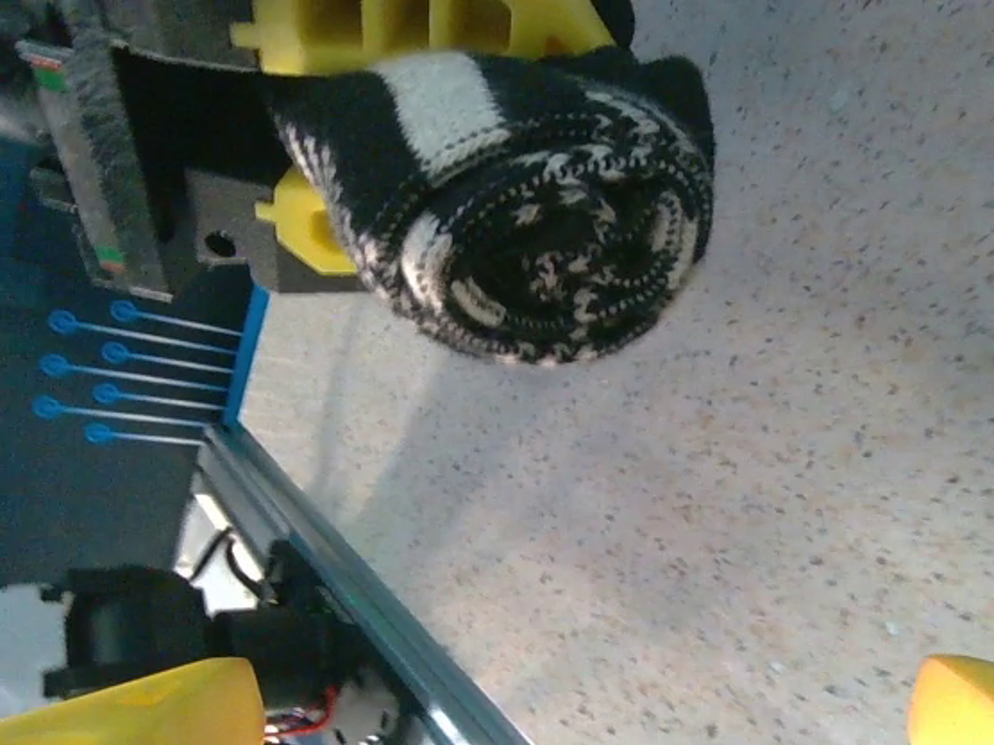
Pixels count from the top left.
The separation between the fingertips and the rolled black-and-white sock at (537,215) measures 6cm.
